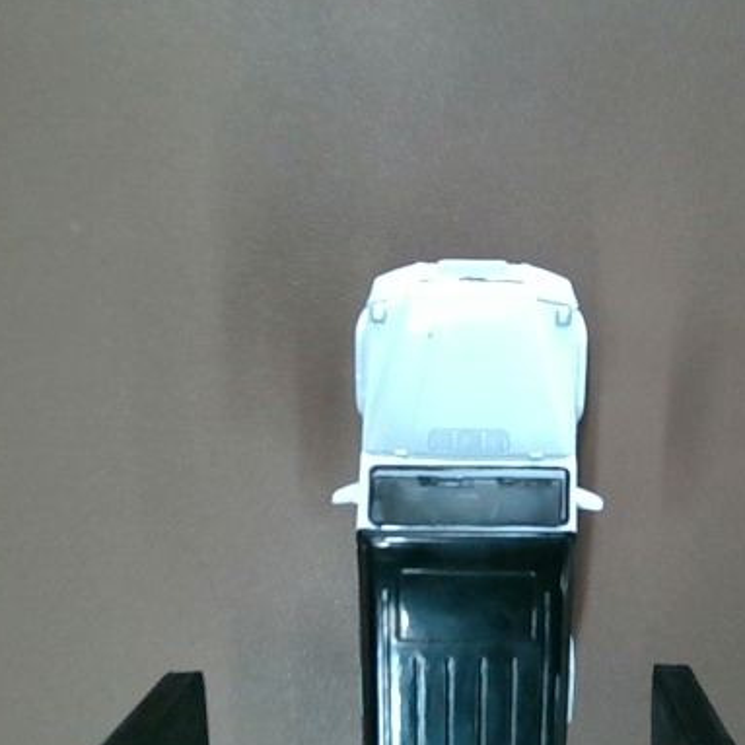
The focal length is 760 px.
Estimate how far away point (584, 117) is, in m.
0.178
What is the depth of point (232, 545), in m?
0.199
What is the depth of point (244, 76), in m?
0.176
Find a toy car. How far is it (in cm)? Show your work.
Position in the image: (467, 498)
Endpoints: (358, 550), (572, 550)
Size in the image = 572 - 358 = 214 px
Physical size ≈ 4.3 cm
Depth = focal length × physical size / size in the image = 760 × 4.3 / 214 = 15.3 cm
